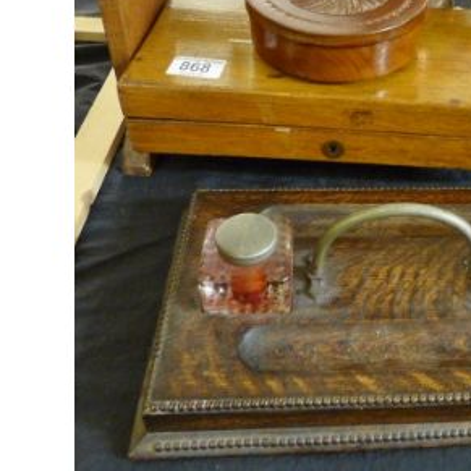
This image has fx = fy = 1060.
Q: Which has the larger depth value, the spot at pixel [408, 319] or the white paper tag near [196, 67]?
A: The white paper tag near [196, 67] is further away.
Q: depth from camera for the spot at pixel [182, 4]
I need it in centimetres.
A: Looks like 81.4 cm.
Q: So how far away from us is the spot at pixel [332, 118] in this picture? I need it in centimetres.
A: The camera is 73.8 cm from the spot at pixel [332, 118].
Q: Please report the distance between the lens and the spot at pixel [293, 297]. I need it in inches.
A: It's roughly 25.4 in from the lens.
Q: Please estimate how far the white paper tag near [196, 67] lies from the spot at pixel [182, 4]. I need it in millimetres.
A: Roughly 90 mm.
